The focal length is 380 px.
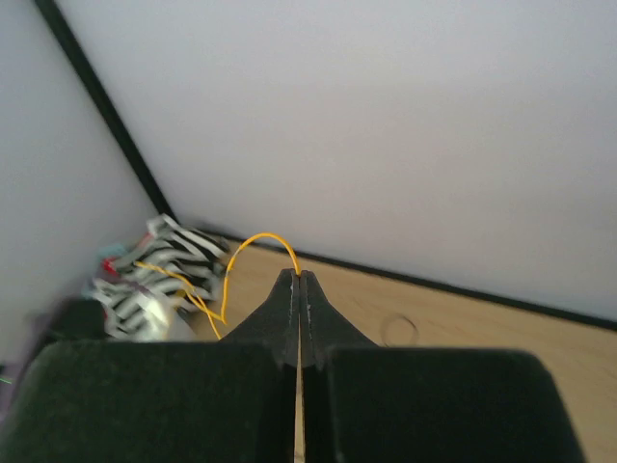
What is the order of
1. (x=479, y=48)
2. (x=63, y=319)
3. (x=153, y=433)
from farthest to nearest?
1. (x=479, y=48)
2. (x=63, y=319)
3. (x=153, y=433)

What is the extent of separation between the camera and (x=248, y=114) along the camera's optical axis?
0.712 m

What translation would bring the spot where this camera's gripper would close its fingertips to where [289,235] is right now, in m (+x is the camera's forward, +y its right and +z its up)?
(0.766, -0.046, 0.013)

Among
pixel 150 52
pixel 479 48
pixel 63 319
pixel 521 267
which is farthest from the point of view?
pixel 150 52

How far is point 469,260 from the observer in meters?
0.706

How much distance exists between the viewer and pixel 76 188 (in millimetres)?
879

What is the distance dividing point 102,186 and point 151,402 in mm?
1045

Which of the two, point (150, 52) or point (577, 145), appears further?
point (150, 52)

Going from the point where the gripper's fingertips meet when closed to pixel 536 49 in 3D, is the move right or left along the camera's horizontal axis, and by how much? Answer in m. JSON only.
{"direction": "right", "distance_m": 0.269}

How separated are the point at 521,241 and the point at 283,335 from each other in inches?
25.53

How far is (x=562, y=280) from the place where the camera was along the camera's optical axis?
0.639 metres

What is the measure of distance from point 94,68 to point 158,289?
0.511 meters

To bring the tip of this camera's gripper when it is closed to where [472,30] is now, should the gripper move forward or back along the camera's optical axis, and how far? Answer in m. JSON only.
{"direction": "forward", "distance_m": 0.305}

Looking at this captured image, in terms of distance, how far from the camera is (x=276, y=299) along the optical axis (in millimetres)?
107

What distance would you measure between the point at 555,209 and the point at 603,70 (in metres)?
0.205

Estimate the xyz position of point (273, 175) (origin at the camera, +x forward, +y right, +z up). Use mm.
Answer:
(795, -79, 123)

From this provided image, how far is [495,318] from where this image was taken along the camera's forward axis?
26.52 inches

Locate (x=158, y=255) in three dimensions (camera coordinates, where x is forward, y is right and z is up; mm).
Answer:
(829, -334, -46)

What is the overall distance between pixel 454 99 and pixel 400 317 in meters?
0.398

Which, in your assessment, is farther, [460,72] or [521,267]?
[521,267]

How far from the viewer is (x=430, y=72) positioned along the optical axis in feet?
1.671

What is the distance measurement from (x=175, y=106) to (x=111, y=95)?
20.0 centimetres

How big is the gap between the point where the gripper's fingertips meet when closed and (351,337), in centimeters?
6.8

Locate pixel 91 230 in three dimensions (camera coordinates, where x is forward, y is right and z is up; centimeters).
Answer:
(92.6, -54.2, 1.0)

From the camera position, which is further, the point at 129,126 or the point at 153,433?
the point at 129,126

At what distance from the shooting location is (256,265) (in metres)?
0.908

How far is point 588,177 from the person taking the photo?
0.506 m
